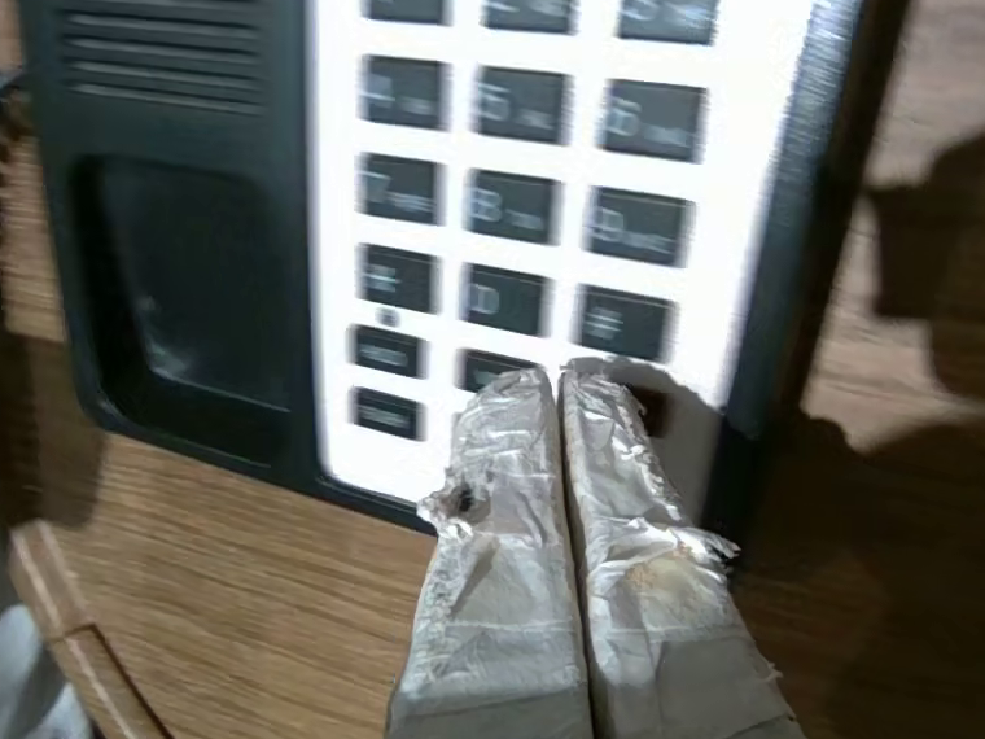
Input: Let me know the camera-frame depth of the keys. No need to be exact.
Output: About 0.13 m.
